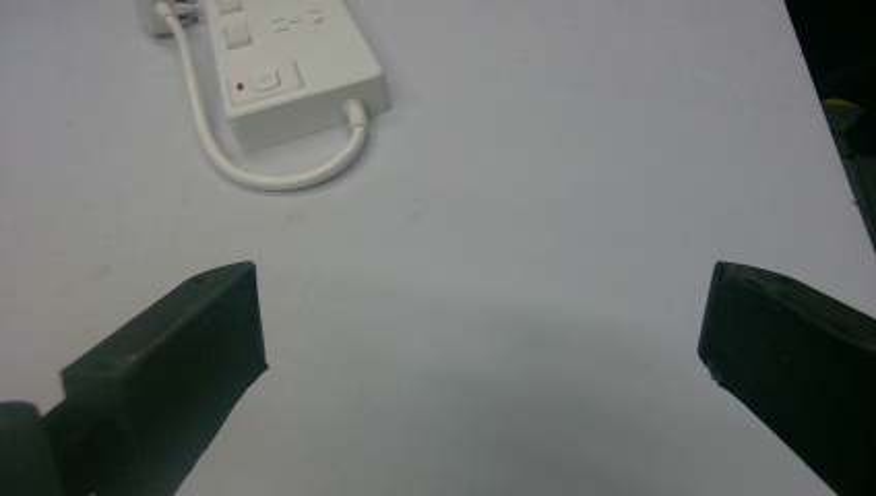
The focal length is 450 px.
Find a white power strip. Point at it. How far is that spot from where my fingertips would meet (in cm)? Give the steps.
Where the fingertips would meet: at (472, 273), depth ≈ 11.2 cm
White power strip: at (296, 63), depth ≈ 25.0 cm
Forward = object depth − fingertip depth = 25.0 − 11.2 = 13.8 cm
Right of the fingertips ≈ -8.7 cm
Down from the fingertips ≈ -10.9 cm
Straight-line distance = √(forward² + right² + down²) = √(13.8² + (-8.7)² + (-10.9)²) = 19.6 cm
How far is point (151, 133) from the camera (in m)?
0.260
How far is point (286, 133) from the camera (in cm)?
24.4
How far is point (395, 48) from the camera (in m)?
0.298
